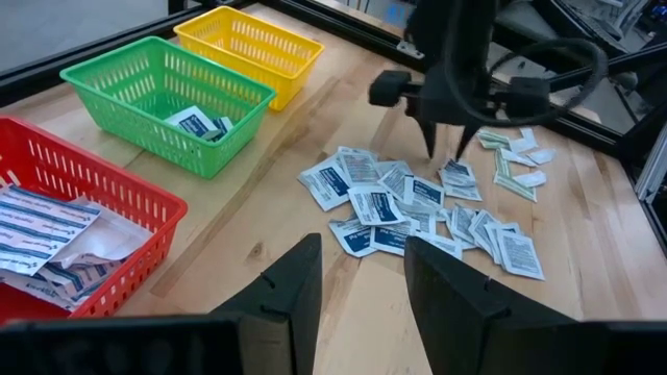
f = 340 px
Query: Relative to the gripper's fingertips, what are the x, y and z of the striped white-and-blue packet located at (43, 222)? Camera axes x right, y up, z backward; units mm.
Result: (-202, -2, -109)
